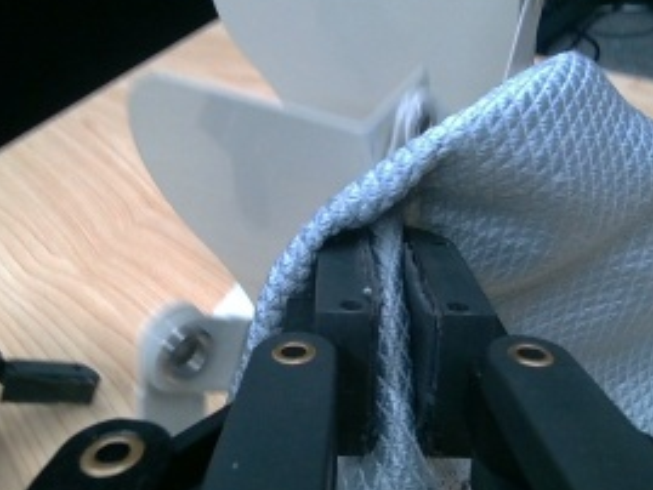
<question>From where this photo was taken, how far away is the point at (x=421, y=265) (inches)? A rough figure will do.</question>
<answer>4 inches</answer>
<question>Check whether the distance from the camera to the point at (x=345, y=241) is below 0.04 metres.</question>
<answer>no</answer>
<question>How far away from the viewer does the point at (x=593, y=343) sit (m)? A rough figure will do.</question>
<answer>0.13 metres</answer>
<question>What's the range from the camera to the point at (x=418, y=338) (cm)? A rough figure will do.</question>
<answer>8 centimetres</answer>
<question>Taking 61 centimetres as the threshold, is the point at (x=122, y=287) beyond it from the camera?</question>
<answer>no</answer>
